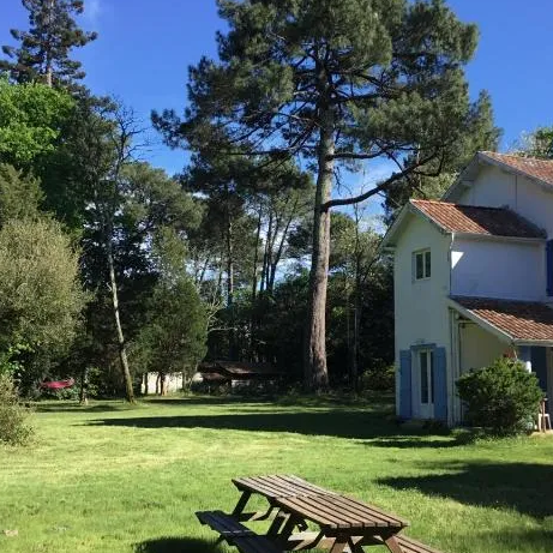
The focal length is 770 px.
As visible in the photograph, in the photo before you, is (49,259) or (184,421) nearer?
(49,259)

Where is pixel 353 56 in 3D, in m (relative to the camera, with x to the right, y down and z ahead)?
(3.18, -9.09, 31.86)

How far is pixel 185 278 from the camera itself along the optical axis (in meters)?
47.8

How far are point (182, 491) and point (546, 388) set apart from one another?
48.4ft

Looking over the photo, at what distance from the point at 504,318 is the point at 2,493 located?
14.1m

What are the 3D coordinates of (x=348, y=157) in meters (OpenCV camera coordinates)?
(3.27, -5.40, 35.00)

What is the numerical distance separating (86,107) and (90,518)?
3252 cm

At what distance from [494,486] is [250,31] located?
2460 cm

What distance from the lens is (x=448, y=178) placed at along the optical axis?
1413 inches

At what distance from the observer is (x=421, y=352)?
23109 millimetres

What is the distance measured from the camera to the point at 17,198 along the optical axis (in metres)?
33.5

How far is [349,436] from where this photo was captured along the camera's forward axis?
19720mm

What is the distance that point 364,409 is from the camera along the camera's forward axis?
1169 inches

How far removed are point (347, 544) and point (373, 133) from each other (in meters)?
27.2

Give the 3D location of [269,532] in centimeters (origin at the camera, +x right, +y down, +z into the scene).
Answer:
(-6, 222, 672)

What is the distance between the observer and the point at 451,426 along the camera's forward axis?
67.7 ft

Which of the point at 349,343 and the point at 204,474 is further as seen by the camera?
the point at 349,343

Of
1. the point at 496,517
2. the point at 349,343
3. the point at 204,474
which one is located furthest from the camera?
the point at 349,343

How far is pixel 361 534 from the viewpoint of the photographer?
521 cm

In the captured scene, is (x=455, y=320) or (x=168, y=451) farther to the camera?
(x=455, y=320)

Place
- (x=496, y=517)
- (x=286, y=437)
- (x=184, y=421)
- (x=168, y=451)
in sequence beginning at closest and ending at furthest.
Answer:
(x=496, y=517)
(x=168, y=451)
(x=286, y=437)
(x=184, y=421)

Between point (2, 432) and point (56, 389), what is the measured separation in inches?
1170

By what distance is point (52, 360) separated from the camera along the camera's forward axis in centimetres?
3687
